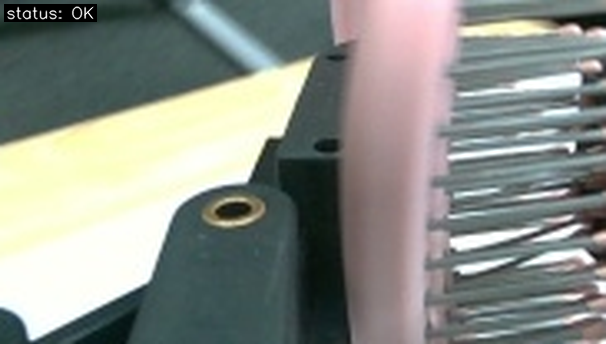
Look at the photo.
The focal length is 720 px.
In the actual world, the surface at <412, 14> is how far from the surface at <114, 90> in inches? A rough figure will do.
about 63 inches

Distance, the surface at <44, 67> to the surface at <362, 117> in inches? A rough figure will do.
about 67 inches

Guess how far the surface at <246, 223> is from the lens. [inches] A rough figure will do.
about 3 inches

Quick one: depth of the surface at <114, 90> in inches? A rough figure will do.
about 63 inches

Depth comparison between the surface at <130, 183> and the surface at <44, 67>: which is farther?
the surface at <44, 67>

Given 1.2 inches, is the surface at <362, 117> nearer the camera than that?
no

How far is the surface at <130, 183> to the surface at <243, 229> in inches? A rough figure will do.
about 12 inches

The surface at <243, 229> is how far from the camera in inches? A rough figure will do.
about 3 inches

